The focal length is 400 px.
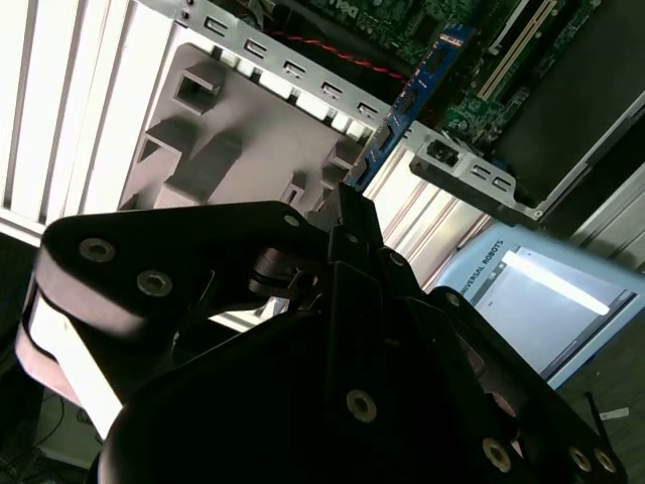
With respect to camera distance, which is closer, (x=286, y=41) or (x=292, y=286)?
(x=292, y=286)

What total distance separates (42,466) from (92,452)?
0.382 m

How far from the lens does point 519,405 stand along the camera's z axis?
0.097m

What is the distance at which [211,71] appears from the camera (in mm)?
360

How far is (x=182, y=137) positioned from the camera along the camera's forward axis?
1.274ft

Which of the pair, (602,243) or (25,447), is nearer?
(602,243)

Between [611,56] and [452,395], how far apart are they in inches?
11.67

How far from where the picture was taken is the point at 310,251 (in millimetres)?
109

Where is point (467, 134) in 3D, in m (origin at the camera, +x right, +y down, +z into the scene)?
(0.137, -0.099, 0.375)

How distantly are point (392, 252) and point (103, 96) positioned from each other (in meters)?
0.373

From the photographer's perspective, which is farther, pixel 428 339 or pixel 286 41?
pixel 286 41

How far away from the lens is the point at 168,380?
6.1cm

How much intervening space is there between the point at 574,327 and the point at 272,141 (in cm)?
41.3

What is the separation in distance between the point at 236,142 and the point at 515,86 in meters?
0.263

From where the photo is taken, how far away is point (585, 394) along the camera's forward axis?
176.8 centimetres

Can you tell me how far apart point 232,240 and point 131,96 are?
35.8 cm

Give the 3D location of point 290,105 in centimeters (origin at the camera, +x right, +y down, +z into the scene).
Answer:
(-2.9, -12.7, 37.8)

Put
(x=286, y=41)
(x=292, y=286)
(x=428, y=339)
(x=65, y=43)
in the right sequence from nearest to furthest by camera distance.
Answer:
(x=428, y=339)
(x=292, y=286)
(x=286, y=41)
(x=65, y=43)

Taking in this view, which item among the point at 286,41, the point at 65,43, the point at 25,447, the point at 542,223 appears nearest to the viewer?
the point at 286,41

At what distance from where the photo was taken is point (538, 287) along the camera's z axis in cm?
44.2

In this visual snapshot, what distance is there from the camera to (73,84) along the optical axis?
380 mm

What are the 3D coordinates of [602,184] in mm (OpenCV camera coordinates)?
(163, -32, 230)

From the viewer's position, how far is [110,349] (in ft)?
0.229
